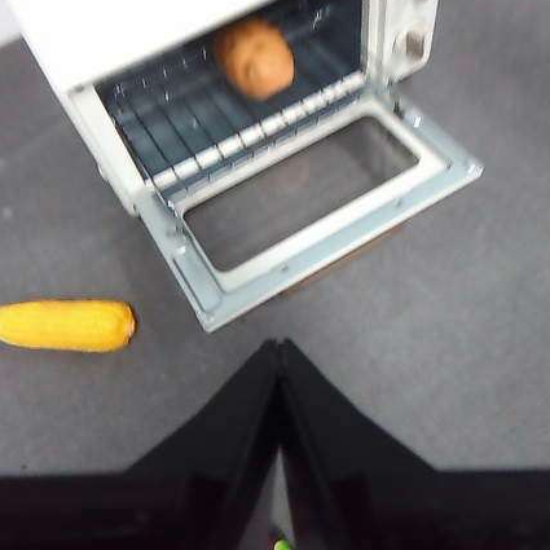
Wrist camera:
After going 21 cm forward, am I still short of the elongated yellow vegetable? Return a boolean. true
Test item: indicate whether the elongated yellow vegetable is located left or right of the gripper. left
